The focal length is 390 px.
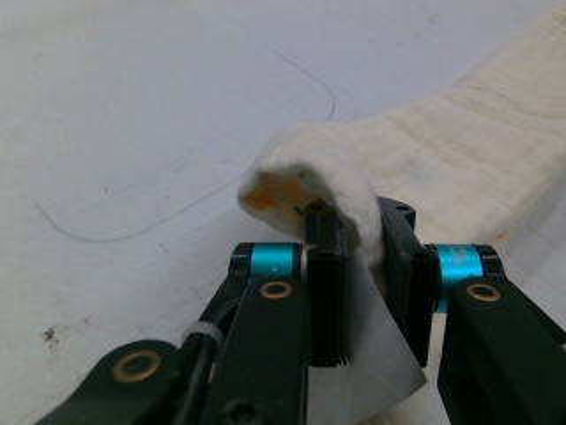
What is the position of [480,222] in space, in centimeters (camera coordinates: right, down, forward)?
(6.4, 0.3, 11.9)

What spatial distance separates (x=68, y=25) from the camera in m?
0.24

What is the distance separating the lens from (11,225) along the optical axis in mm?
152

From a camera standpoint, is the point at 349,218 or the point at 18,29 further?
the point at 18,29

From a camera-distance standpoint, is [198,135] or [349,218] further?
[198,135]

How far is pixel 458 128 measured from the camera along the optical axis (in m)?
0.16

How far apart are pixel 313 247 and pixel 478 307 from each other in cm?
3.5

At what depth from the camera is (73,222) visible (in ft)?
0.50

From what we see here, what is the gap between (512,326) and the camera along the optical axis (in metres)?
0.06

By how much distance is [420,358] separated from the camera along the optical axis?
0.08m

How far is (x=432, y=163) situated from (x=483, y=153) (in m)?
0.03

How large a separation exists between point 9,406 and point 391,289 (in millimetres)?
111

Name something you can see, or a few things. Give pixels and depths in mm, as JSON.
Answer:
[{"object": "cloth", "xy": [473, 133], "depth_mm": 161}]

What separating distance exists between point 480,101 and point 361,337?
0.15m

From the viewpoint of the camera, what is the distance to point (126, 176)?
169 millimetres

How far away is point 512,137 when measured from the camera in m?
0.16

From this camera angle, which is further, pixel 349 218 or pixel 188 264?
pixel 188 264

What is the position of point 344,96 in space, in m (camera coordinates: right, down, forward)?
(0.034, -0.064, 0.209)
